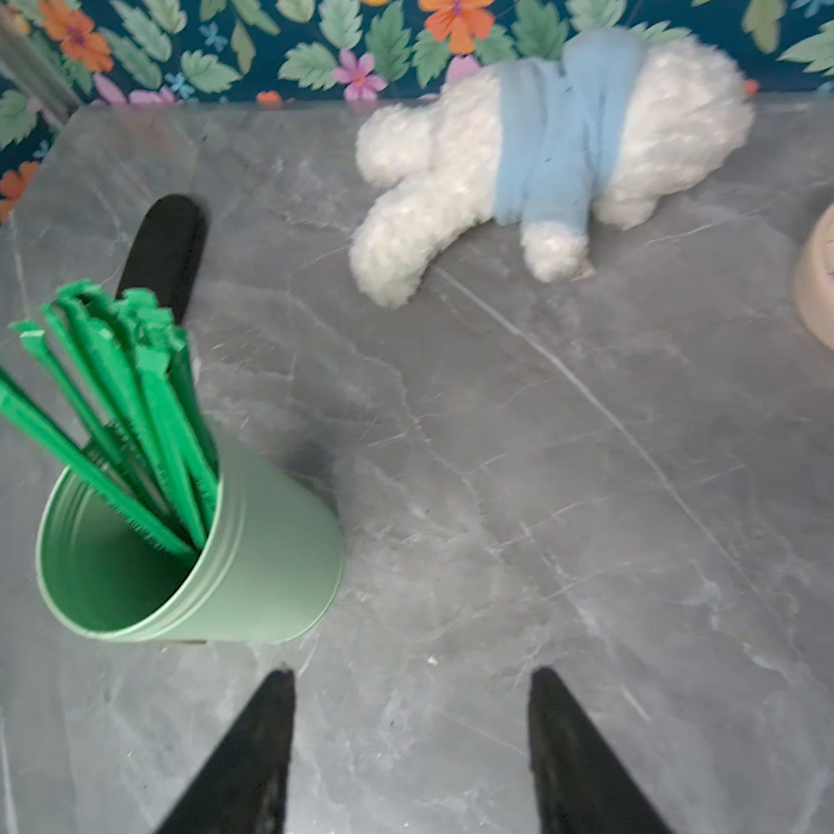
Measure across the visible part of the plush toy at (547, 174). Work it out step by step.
Actual size ≈ 14.6 cm
Opposite edges: (508, 63), (583, 274)
Size in pixels = √((583 - 508)² + (274 - 63)²) = 224 px
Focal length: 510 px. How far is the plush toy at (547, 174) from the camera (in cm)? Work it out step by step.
Depth = focal length × actual size / size in pixels = 510 × 14.6 / 224 = 33.2 cm
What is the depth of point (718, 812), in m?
0.268
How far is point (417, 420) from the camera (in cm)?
39.9
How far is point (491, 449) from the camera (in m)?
0.375
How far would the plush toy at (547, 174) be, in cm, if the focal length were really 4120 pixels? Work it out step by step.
Depth = focal length × actual size / size in pixels = 4120 × 14.6 / 224 = 268.5 cm
